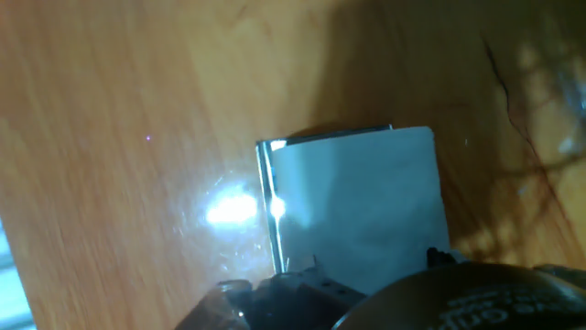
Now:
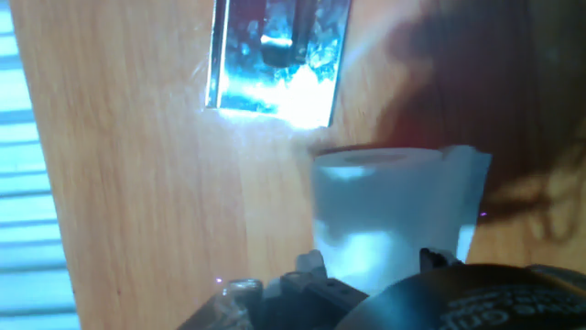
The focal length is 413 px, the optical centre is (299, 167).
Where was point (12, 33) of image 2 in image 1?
out of view
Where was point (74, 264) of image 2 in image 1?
out of view
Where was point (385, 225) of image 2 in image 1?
out of view
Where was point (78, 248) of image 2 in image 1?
out of view
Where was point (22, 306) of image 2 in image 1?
out of view
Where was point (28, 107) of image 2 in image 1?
out of view
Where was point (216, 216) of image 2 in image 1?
out of view
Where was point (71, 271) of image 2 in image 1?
out of view
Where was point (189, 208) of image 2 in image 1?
out of view
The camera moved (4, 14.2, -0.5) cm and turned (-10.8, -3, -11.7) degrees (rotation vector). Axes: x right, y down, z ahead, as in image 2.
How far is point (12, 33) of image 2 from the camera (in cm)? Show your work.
Same point in image 1: out of view, so can't triangulate
Estimated depth ≈ 33.4 cm
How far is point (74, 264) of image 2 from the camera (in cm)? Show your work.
Same point in image 1: out of view, so can't triangulate
Estimated depth ≈ 37.4 cm
